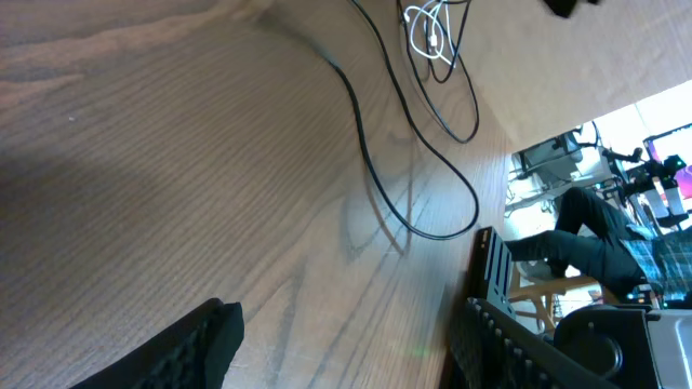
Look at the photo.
From where the camera sits, does the spot at x=218, y=279 lie nearer than the spot at x=657, y=59?
yes
For this image, is the camera closer to the spot at x=253, y=254 or not, when compared with the spot at x=496, y=220?
yes
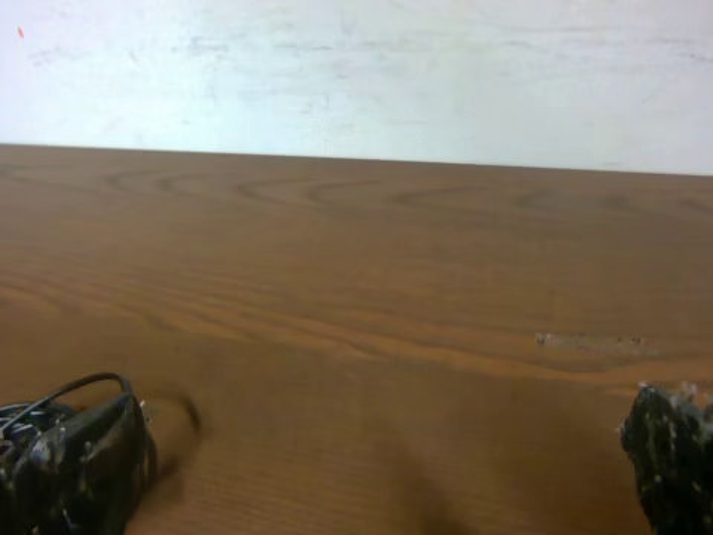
From where the camera sits, does the spot at x=525, y=274 lie nearer than the spot at x=603, y=134?
yes
For this image, is the camera closer to the spot at x=421, y=317 or not, when compared with the spot at x=239, y=24?
yes
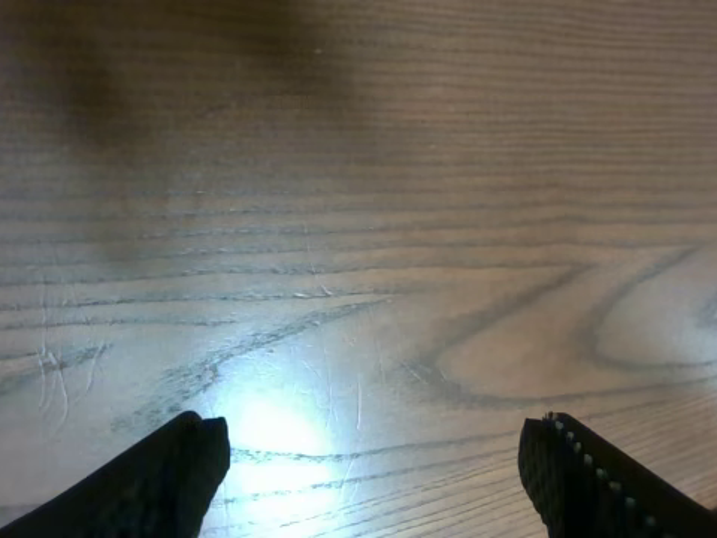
For this image, is the camera closer to the spot at x=586, y=87 or not, when compared with the spot at x=306, y=97?
no
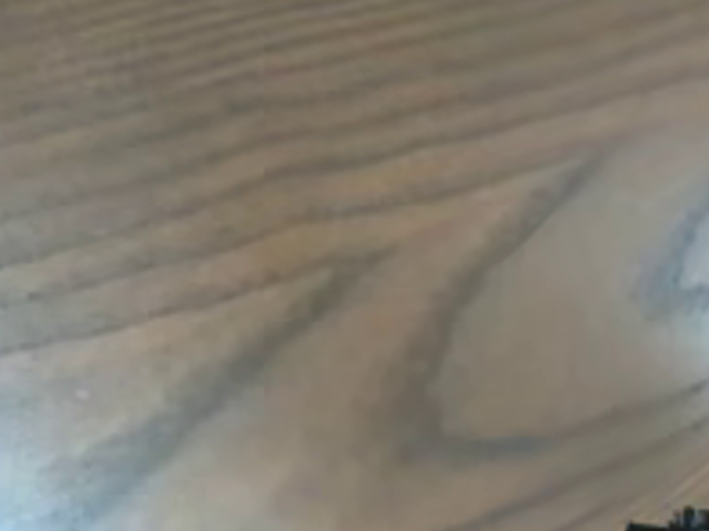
For this image, is the camera closer to the spot at x=312, y=117 or not, when compared with the spot at x=656, y=178?
yes
